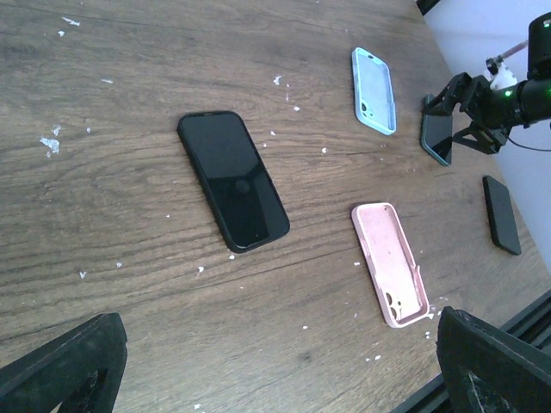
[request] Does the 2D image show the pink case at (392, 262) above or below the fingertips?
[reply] In the 2D image, the pink case at (392, 262) is above the fingertips.
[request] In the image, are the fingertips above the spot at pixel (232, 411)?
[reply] Yes.
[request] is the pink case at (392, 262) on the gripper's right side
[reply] Yes.
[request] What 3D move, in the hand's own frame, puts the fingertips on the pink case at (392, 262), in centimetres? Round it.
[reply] Shift 14 centimetres right, 17 centimetres down and 29 centimetres forward.
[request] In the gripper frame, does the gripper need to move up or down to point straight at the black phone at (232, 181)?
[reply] Go down.
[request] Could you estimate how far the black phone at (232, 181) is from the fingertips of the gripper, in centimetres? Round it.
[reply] Close to 26 centimetres.
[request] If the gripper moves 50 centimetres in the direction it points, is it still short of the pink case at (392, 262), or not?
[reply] No.
